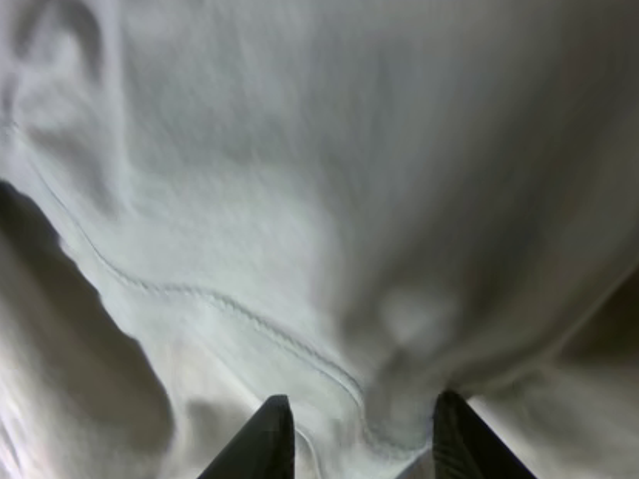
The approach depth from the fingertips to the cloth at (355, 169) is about 1.8 cm.
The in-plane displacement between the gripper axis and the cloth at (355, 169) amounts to 0.1 cm left and 4.6 cm up.
